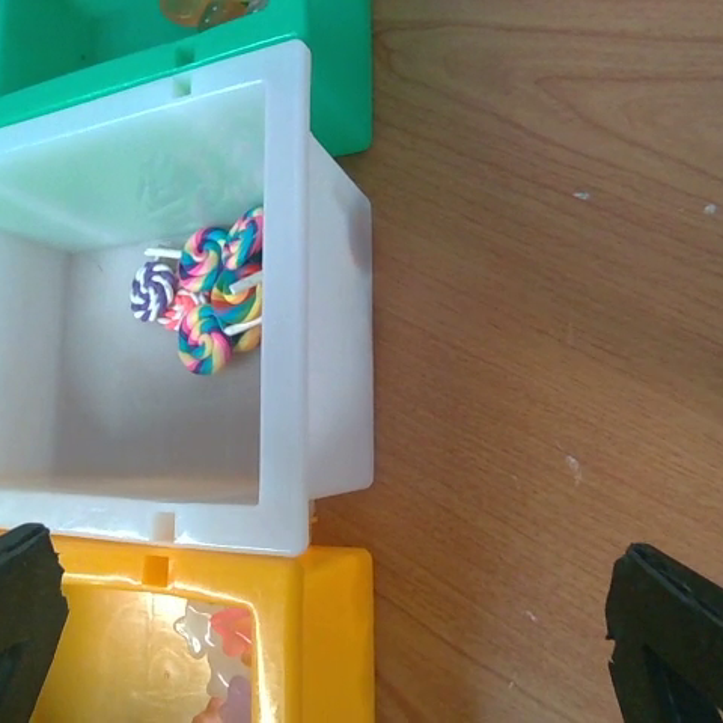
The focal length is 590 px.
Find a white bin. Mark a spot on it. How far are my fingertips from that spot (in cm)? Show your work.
Where the fingertips would meet: at (338, 569), depth ≈ 9.5 cm
White bin: at (85, 433), depth ≈ 25.0 cm
Ahead = object depth - fingertip depth = 25.0 - 9.5 = 15.5 cm
Right of the fingertips ≈ -10.6 cm
Down from the fingertips ≈ -0.3 cm
Total distance = √(ahead² + right² + down²) = √(15.5² + (-10.6)² + (-0.3)²) = 18.8 cm
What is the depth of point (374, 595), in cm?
19.4
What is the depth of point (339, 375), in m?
0.18
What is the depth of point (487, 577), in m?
0.18
